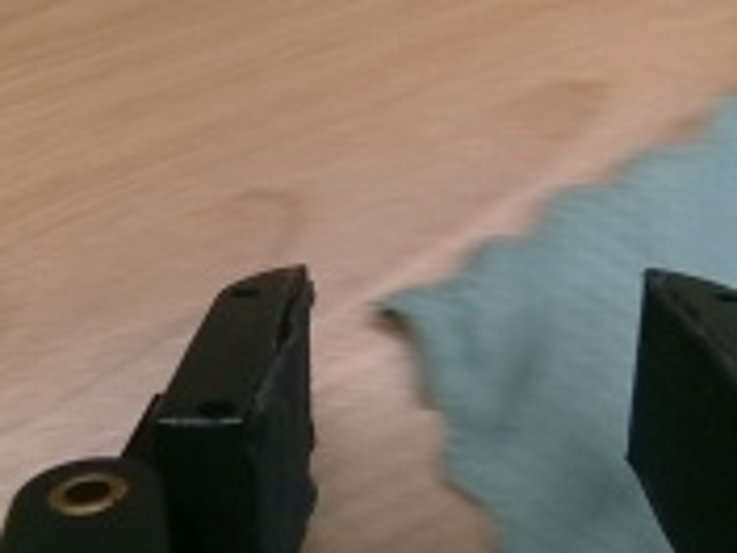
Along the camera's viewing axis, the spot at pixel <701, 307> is 0.09 meters out.
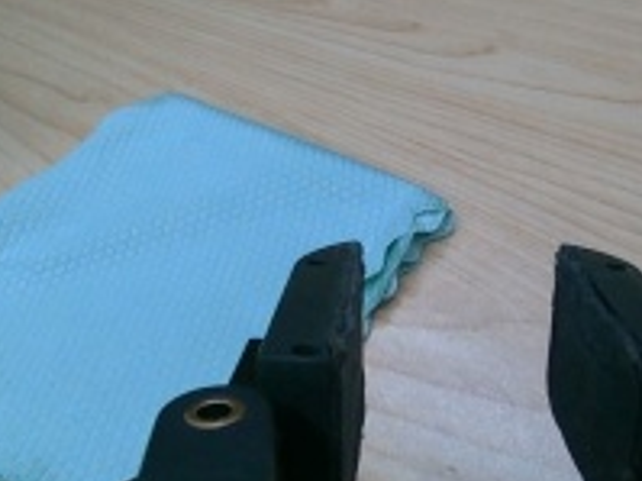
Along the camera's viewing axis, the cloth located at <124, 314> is 0.20 meters out.
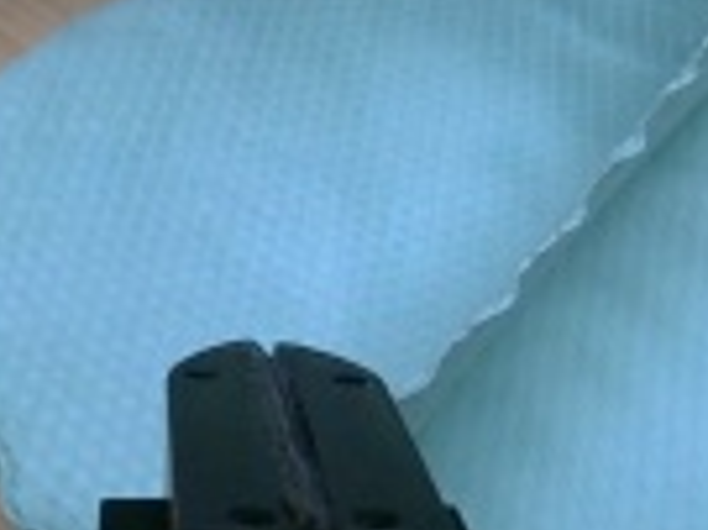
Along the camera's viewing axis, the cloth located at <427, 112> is 0.18 meters out.
